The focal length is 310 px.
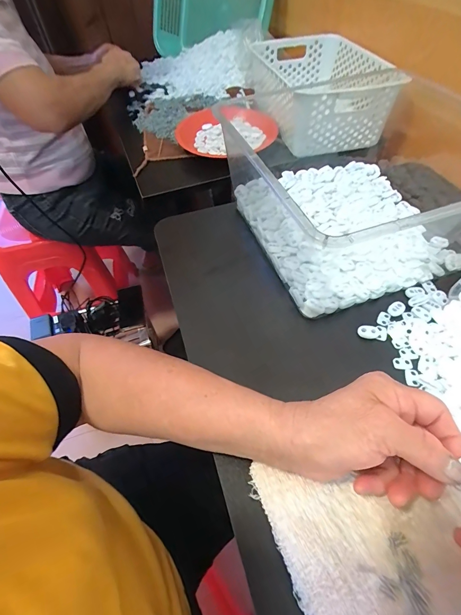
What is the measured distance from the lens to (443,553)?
0.221 meters

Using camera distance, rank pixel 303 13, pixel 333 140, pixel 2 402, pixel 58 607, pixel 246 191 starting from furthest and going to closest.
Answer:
pixel 303 13, pixel 333 140, pixel 246 191, pixel 2 402, pixel 58 607

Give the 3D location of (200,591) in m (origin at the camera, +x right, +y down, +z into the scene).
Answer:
(-0.042, 0.398, 0.433)

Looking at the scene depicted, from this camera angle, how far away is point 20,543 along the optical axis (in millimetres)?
188

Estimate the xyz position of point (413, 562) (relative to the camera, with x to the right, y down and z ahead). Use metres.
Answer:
(0.131, 0.182, 0.220)

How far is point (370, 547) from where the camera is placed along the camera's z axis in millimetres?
225

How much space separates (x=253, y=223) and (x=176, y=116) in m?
0.457

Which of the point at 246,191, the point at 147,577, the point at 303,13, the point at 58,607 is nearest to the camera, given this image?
the point at 58,607

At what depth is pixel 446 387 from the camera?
30.1cm

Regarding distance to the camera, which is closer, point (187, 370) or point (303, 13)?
point (187, 370)

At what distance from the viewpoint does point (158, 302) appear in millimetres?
1375

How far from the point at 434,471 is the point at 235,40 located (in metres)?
1.140

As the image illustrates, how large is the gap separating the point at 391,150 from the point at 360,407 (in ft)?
2.050

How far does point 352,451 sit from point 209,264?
0.997 ft

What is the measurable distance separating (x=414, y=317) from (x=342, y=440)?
221 mm

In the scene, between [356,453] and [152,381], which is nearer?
[356,453]

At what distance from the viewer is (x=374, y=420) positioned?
0.658 feet

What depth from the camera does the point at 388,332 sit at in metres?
0.348

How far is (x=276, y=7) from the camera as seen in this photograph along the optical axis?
902mm

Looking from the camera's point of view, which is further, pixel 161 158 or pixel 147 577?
pixel 161 158

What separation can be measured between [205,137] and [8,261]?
2.157 feet

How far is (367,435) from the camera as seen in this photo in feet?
0.649

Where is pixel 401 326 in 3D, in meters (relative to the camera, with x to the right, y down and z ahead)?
(0.194, 0.022, 0.349)
